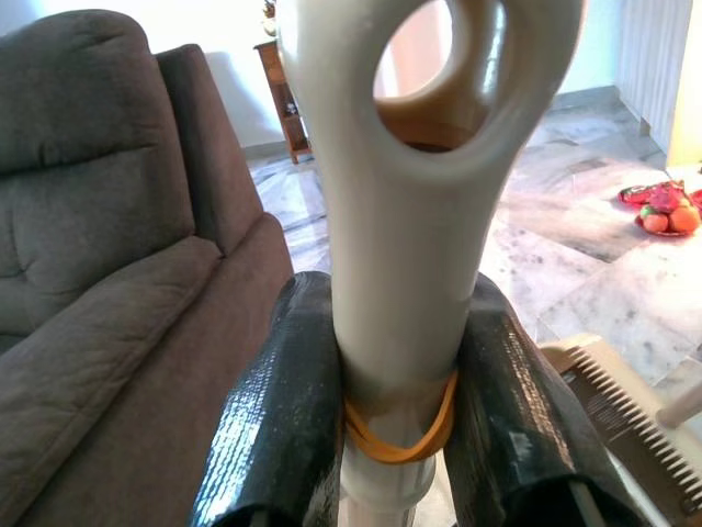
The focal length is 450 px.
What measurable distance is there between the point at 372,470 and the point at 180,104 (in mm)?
889

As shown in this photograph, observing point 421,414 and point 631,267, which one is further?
point 631,267

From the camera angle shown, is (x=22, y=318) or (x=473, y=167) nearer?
(x=473, y=167)

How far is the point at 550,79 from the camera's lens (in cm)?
7.4

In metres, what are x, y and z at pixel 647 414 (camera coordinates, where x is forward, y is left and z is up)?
(0.440, -0.289, -0.151)

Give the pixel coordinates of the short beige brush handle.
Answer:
(411, 219)

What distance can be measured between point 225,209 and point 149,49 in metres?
0.314

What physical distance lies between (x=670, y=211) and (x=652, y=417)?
3.761ft

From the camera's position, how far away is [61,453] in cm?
51.4

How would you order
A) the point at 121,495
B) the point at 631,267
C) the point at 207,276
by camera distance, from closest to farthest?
1. the point at 121,495
2. the point at 207,276
3. the point at 631,267

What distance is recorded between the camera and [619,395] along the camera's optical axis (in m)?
0.457

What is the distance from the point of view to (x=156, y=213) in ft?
2.644

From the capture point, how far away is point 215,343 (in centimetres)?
81.6

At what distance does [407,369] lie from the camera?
66 mm

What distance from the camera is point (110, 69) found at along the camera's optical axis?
2.513 ft

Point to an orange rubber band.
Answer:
[396,453]

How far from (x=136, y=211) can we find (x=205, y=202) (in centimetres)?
12.7

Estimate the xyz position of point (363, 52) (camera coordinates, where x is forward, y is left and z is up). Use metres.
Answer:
(0.061, -0.001, 0.029)

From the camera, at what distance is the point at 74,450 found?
532mm
